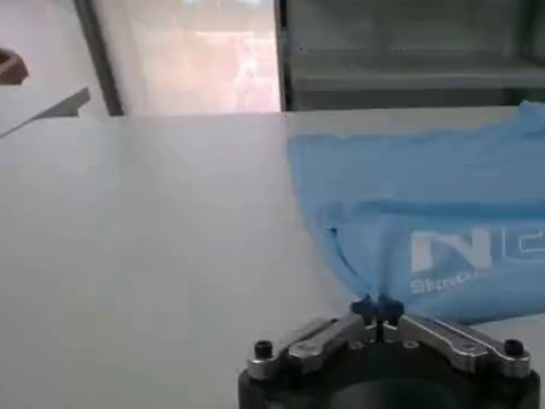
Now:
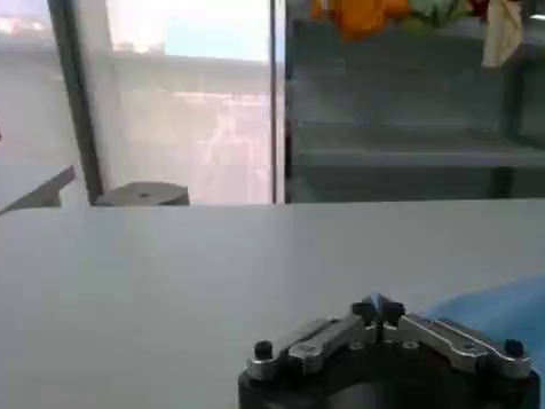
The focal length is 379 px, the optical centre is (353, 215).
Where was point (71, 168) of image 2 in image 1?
[86, 89]
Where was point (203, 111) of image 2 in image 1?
[211, 44]
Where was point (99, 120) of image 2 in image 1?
[114, 57]
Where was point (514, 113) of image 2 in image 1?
[527, 33]
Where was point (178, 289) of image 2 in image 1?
[166, 168]
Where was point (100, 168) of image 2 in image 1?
[121, 105]
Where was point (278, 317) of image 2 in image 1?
[242, 185]
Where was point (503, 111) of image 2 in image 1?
[515, 31]
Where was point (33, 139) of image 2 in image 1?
[58, 78]
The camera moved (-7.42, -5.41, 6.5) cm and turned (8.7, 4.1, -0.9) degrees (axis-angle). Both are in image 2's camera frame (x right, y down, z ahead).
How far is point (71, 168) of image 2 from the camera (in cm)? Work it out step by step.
Same point in image 1: (86, 89)
Lens distortion: small
With the camera's turn undone = (86, 89) rotated by (-8.7, -4.1, 0.9) degrees = (57, 141)
Parallax in y = 141 - 168 = -27 px
Pixels from centre = 141 - 215 = -74 px
Depth = (focal length × move down - pixels from centre × move ahead) / parallax = (379 × (-5.41) - (-74) × 6.5) / (-27) = (-2050.39 - (-481)) / (-27) = -1569.39 / (-27) = 58.1 cm
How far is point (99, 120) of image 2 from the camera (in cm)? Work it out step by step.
Same point in image 1: (114, 57)
Lens distortion: small
With the camera's turn undone = (114, 57) rotated by (-8.7, -4.1, 0.9) degrees = (90, 111)
Parallax in x = 90 - 99 = -9 px, too small to triangulate
Depth ≈ 141.9 cm
